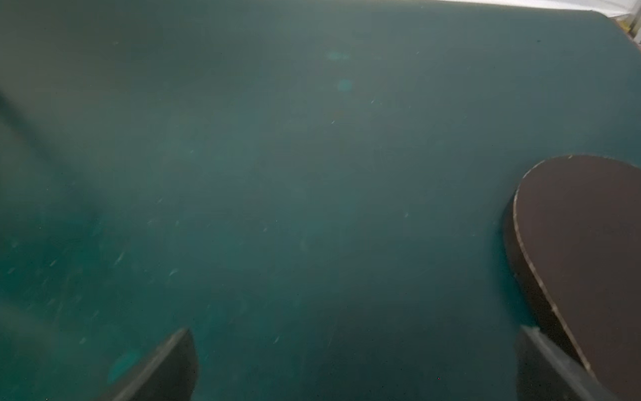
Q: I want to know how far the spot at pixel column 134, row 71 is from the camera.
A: 11.5 inches.
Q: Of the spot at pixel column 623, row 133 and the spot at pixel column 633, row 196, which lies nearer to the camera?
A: The spot at pixel column 633, row 196.
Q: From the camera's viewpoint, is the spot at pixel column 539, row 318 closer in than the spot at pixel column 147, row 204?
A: Yes.
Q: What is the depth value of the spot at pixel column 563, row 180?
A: 8.1 inches.
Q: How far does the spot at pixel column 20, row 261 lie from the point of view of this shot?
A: 7.7 inches.
